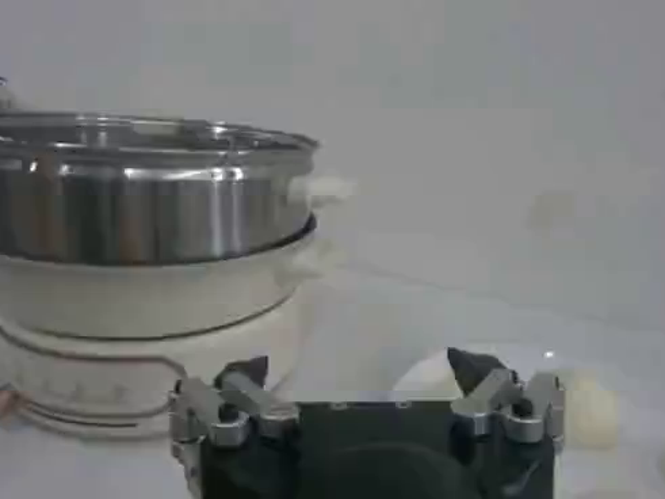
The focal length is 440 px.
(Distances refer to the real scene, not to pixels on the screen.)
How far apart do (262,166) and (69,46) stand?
0.688 metres

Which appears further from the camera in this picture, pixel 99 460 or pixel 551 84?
pixel 551 84

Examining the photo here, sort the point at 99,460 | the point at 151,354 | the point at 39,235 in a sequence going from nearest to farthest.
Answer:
the point at 39,235 → the point at 151,354 → the point at 99,460

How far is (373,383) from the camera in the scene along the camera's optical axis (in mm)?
462

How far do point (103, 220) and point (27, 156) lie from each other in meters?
0.057

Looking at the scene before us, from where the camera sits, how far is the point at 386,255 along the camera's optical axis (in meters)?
0.700

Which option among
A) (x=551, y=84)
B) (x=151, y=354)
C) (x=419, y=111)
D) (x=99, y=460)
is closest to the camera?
(x=151, y=354)

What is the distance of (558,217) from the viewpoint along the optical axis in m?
0.608

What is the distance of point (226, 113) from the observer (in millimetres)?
730

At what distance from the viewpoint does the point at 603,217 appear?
591mm

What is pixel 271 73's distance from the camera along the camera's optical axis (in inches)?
27.12

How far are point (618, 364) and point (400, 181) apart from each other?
0.365 m

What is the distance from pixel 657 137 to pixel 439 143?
270mm

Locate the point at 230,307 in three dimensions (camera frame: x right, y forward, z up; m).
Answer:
(-0.076, 0.334, -0.043)

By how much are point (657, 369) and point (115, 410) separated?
1.827ft

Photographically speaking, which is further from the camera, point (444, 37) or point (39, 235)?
point (444, 37)

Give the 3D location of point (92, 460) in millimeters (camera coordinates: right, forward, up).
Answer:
(-191, 349, -168)

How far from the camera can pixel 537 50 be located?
0.554 metres

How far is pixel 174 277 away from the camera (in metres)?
0.302

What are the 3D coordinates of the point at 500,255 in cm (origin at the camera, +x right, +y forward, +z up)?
(24.8, 64.8, -0.9)

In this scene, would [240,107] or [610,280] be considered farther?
[240,107]

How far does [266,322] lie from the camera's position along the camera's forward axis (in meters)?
0.361

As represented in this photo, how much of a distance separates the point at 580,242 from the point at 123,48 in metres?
0.787
